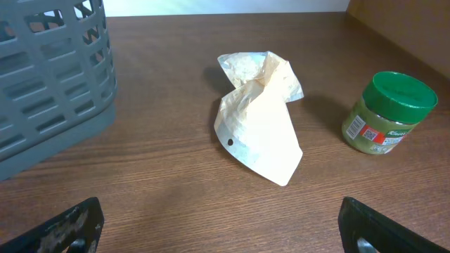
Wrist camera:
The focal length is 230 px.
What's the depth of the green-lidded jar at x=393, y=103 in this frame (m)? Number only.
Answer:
0.239
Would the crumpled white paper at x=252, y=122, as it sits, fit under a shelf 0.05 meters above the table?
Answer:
no
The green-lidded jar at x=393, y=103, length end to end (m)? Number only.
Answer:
0.102
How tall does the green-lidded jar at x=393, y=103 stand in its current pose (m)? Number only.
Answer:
0.085
